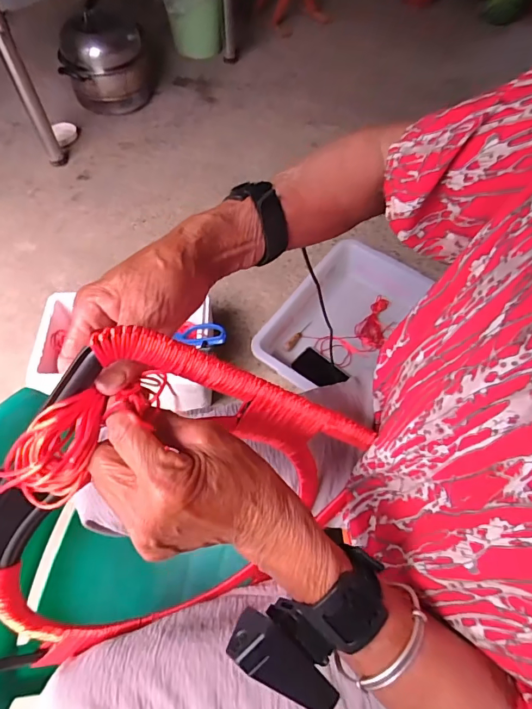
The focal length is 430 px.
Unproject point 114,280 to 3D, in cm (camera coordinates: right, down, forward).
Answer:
(-9.8, -4.8, 27.7)

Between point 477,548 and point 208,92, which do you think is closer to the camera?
point 477,548

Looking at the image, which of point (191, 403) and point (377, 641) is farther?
point (191, 403)

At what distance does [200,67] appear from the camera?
1595 millimetres

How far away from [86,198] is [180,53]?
784 mm

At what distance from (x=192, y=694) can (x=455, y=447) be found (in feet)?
0.922

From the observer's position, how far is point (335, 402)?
1.492 feet

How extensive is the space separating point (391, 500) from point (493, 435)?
14.3 cm

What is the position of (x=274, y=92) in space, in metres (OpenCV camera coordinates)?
(0.030, -0.946, 1.538)

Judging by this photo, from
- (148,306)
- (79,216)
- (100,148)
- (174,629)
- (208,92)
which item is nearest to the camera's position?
(148,306)

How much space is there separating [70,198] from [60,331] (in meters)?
0.598

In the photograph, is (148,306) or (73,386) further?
(148,306)

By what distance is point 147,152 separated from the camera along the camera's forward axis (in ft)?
4.550

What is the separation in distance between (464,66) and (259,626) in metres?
2.023

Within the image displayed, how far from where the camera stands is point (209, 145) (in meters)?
1.396

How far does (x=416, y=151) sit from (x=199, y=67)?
1609mm

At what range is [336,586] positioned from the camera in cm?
24.6

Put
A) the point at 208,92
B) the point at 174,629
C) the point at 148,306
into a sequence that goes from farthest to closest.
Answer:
the point at 208,92 → the point at 174,629 → the point at 148,306

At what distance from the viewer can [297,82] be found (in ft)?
5.080

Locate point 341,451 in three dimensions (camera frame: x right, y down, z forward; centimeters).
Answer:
(7.7, 9.9, 43.5)

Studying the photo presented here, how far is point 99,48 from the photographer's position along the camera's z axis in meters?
1.312

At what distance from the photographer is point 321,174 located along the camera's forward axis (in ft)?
1.133

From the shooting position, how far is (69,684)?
13.57 inches
